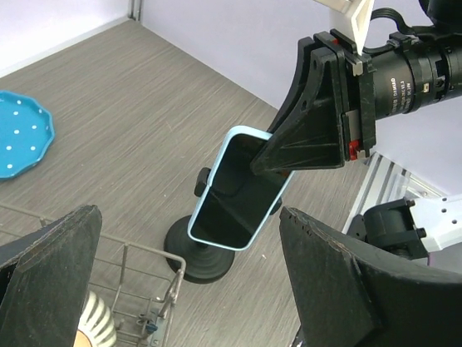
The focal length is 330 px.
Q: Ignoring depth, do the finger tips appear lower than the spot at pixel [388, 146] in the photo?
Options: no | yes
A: yes
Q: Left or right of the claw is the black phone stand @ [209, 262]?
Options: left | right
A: right
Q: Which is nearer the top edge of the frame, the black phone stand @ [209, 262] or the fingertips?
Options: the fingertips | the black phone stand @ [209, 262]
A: the fingertips
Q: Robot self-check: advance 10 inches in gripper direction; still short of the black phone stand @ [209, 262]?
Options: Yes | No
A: No
